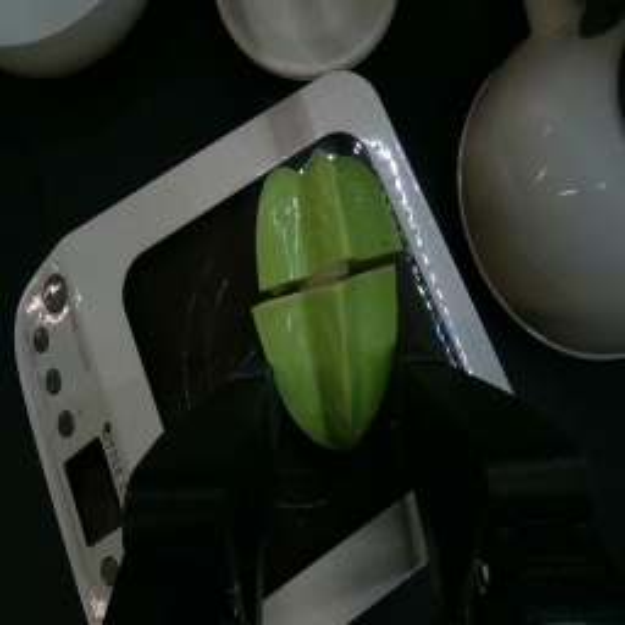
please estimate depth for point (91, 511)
0.153 m
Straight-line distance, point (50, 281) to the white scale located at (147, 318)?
0.046 m
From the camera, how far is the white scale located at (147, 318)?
0.160 m
